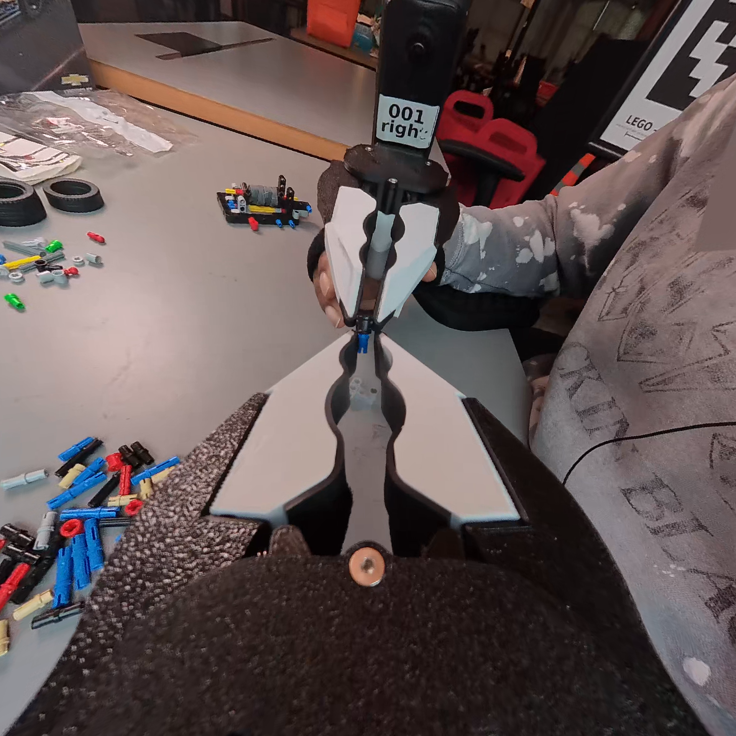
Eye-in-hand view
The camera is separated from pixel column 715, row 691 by 6 in.
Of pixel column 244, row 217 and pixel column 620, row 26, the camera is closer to pixel column 244, row 217.
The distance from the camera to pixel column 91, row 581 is 6 in.
